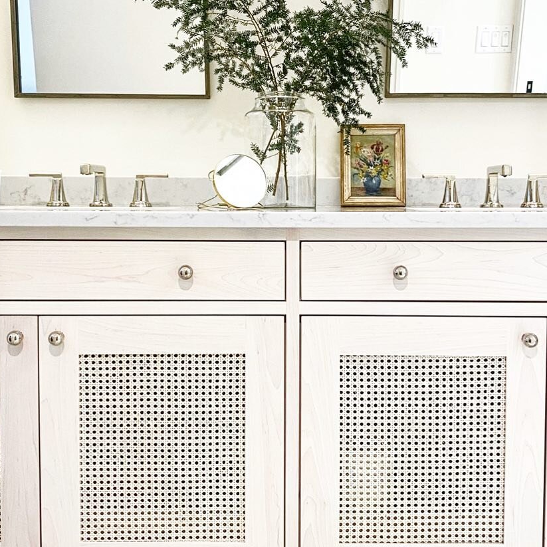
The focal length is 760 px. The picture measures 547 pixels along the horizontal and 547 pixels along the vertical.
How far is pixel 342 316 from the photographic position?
1.50 meters

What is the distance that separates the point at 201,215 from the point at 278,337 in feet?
0.93

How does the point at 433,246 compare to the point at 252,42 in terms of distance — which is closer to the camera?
the point at 433,246

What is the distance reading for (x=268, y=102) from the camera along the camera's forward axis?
186cm

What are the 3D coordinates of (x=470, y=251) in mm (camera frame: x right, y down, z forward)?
(388, -43, 1495)

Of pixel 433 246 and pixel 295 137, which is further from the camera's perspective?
pixel 295 137

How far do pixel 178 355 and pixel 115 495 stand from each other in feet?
1.02

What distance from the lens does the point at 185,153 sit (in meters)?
2.08

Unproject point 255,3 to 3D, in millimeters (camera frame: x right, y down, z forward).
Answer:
(-46, -705, 2025)

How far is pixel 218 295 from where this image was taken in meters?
1.51

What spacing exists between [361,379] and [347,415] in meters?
0.08

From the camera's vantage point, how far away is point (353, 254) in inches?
59.1

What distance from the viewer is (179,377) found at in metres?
1.52

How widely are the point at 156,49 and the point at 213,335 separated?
3.00 feet

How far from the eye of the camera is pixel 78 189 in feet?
6.80

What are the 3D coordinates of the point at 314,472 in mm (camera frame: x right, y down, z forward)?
(82, 399, 1509)

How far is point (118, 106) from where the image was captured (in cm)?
208

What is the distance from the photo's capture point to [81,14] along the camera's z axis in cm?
204

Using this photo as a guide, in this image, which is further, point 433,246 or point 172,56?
point 172,56

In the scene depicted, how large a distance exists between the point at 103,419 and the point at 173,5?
1063 mm

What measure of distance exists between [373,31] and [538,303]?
83 centimetres
